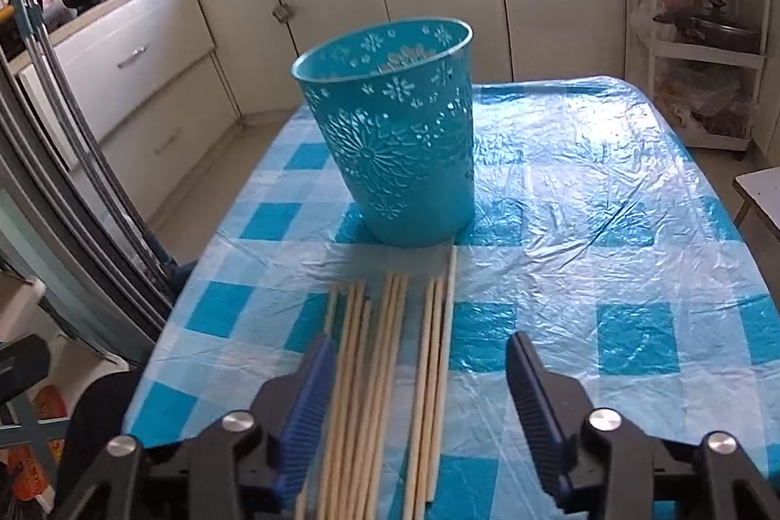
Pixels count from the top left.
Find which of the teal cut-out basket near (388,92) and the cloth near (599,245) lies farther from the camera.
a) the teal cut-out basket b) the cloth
b)
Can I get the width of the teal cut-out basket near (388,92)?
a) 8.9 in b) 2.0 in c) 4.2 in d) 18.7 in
c)
